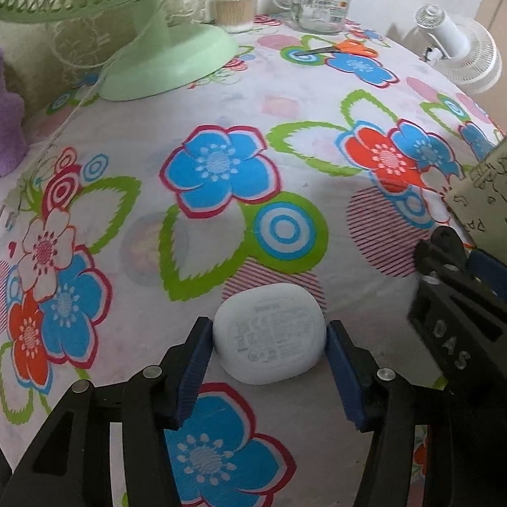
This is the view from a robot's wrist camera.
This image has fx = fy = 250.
**Viewed in portrait after a clockwise quarter-turn, does the green desk fan lie toward the top or bottom?**
Top.

**To slide the green desk fan away from the centre of the photo, which side of it should you push on, right or left?**
Right.

